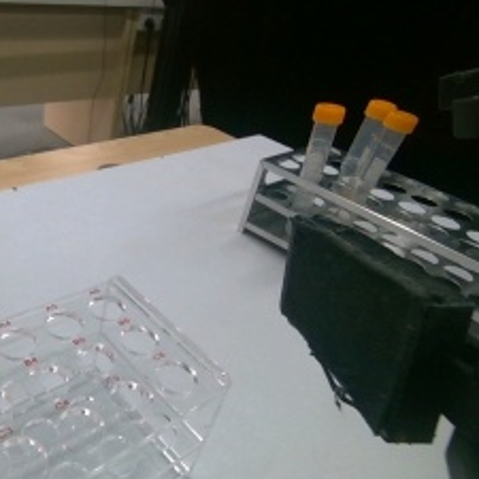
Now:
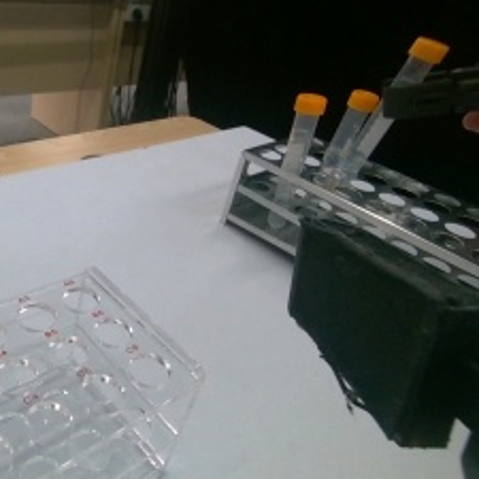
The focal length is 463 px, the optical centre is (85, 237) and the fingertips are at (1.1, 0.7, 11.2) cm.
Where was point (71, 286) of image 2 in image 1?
[96, 294]
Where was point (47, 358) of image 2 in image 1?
[70, 365]
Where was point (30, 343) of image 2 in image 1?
[58, 351]
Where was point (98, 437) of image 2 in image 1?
[125, 443]
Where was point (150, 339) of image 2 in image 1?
[175, 347]
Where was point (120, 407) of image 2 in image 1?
[145, 414]
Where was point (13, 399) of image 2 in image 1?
[43, 404]
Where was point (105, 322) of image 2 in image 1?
[130, 330]
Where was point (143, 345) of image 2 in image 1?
[169, 353]
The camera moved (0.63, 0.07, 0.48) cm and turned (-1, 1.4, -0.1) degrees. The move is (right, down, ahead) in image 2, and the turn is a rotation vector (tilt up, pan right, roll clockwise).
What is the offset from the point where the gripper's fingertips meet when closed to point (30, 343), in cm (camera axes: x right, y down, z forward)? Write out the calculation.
Match in image 1: (58, 351)
Lens distortion: small
Without the rotation = (58, 351) rotated by (1, -1.4, 0.1) degrees = (47, 343)
Shift in x = 47 - 30 = 17 px
Pixels from centre = 47 - 85 = -38 px
Depth = (focal length × move right - pixels from centre × move ahead) / shift = (463 × 0.63 - (-38) × 0.48) / 17 = (291.69 - (-18.24)) / 17 = 309.93 / 17 = 18.2 cm
Right of the camera = (x - centre x) × depth / focal length = (30 - 85) × 18.2 / 463 = -2.2 cm
Down from the camera = (y - centre y) × depth / focal length = (343 - 237) × 18.2 / 463 = 4.2 cm
Offset = (right, down, depth) - fingertips = (-2.2, 4.2, 18.2) - (1.1, 0.7, 11.2) = (-3.3, 3.5, 7.0) cm
Between the fingers? no
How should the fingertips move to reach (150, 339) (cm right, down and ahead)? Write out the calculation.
Match in image 1: (175, 347)
Lens distortion: small
Without the rotation = (175, 347) rotated by (1, -1.4, 0.1) degrees = (163, 338)
Shift in x = 163 - 150 = 13 px
Pixels from centre = 163 - 85 = 78 px
Depth = (focal length × move right - pixels from centre × move ahead) / shift = (463 × 0.63 - 78 × 0.48) / 13 = (291.69 - 37.44) / 13 = 254.25 / 13 = 19.6 cm
Right of the camera = (x - centre x) × depth / focal length = (150 - 85) × 19.6 / 463 = 2.8 cm
Down from the camera = (y - centre y) × depth / focal length = (339 - 237) × 19.6 / 463 = 4.3 cm
Offset = (right, down, depth) - fingertips = (2.8, 4.3, 19.6) - (1.1, 0.7, 11.2) = (1.7, 3.6, 8.4) cm
Between the fingers? no
